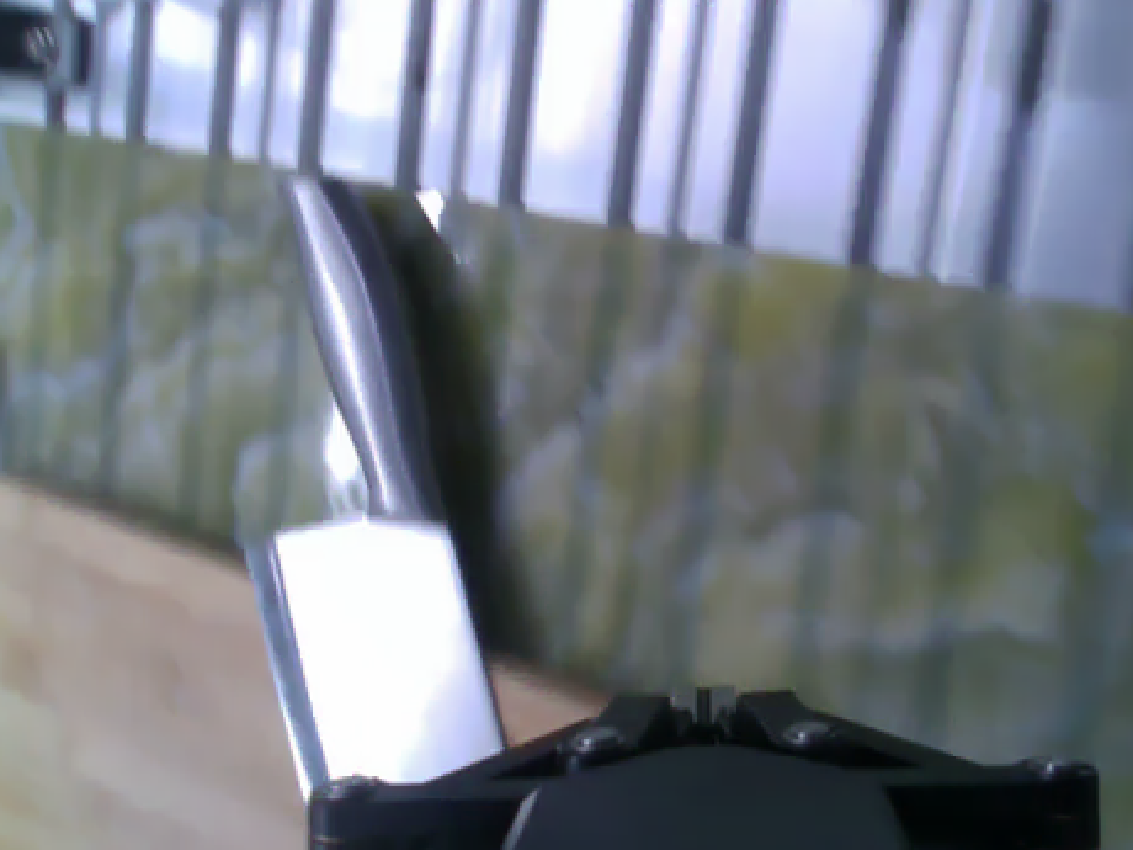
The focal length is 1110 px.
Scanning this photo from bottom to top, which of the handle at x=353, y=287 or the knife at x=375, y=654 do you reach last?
the handle
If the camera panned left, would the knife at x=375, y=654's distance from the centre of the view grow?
no
